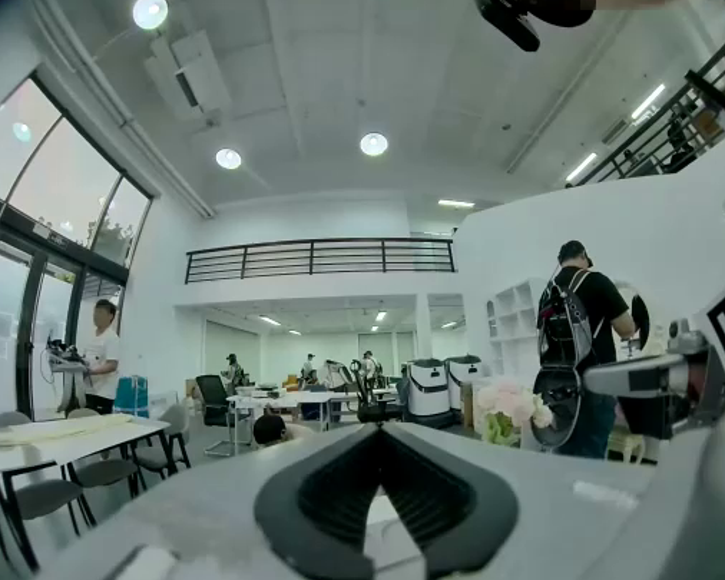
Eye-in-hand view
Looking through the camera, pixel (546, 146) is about 378 centimetres away.
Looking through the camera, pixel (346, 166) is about 484 centimetres away.
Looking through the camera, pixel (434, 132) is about 414 centimetres away.
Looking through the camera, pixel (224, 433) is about 258 centimetres away.
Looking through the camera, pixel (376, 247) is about 444 centimetres away.
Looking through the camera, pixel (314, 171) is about 479 centimetres away.
